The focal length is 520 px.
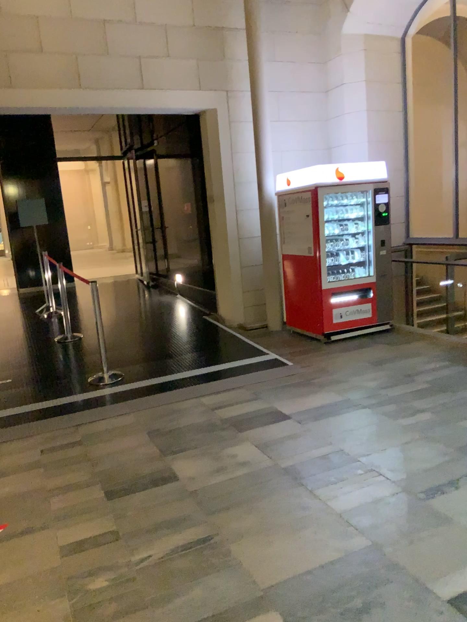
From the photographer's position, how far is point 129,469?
3.38 metres

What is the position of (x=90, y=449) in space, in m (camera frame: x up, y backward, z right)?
(-1.04, -3.71, -1.02)

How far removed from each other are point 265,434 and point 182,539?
1.27 m

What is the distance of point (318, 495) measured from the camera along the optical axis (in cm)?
287

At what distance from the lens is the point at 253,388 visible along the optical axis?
15.6 ft

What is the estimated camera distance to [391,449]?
3.32m

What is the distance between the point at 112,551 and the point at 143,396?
7.56 ft

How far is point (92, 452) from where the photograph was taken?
12.0ft

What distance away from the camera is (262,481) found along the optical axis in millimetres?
3088

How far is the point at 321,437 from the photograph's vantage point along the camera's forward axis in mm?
3604

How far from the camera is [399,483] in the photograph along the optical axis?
2.92 meters

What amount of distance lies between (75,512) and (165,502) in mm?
504

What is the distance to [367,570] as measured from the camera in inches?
88.6

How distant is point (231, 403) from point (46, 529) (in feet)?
6.47

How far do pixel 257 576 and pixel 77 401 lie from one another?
2935mm

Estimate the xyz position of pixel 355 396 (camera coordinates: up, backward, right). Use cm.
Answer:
(-77, -433, 103)

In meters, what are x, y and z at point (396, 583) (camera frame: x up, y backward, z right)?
(-1.17, -2.17, 0.69)
